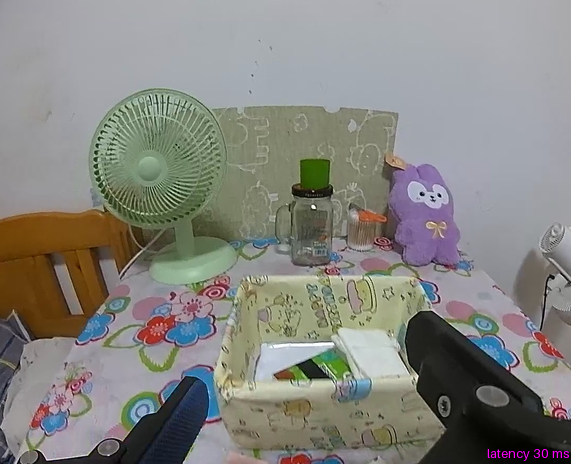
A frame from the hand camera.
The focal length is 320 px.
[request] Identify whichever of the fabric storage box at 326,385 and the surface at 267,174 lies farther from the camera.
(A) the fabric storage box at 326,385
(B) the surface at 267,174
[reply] B
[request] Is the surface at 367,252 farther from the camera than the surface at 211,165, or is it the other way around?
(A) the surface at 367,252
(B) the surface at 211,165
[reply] A
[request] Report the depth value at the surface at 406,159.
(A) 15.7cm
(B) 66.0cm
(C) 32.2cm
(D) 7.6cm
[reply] B
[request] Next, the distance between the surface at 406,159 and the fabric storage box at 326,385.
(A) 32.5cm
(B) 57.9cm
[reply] B
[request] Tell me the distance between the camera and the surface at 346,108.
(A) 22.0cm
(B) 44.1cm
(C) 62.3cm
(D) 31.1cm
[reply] C
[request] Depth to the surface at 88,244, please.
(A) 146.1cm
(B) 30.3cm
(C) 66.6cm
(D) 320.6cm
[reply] C
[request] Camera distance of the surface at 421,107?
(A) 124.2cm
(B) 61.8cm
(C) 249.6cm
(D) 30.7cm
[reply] B
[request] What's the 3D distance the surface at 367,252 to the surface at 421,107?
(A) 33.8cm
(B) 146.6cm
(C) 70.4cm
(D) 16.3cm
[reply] A
